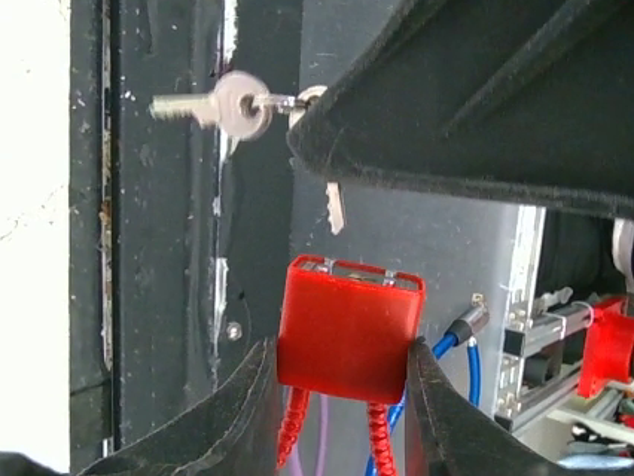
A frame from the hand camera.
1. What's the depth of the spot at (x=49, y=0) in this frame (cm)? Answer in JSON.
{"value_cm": 28.1}
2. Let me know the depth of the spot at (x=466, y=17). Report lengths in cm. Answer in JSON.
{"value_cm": 10.4}
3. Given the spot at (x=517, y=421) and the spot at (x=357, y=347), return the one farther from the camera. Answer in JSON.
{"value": "spot at (x=517, y=421)"}
